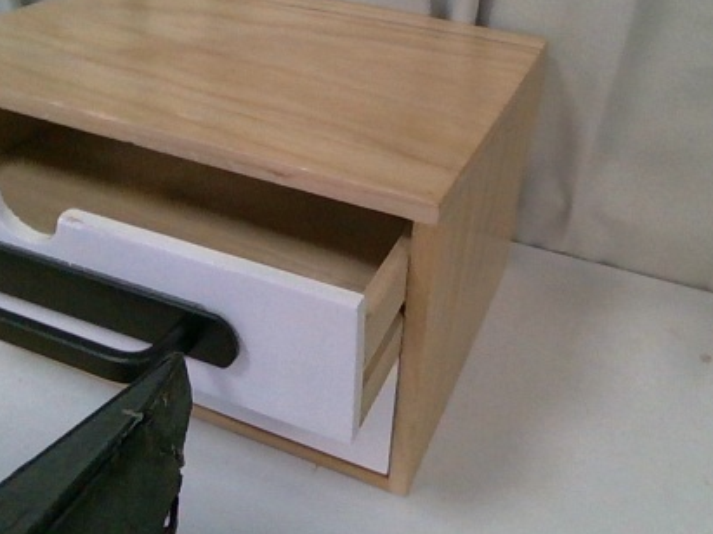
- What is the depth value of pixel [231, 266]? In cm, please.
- 27.9cm.
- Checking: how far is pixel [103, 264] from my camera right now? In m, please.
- 0.308m.
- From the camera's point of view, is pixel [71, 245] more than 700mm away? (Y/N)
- N.
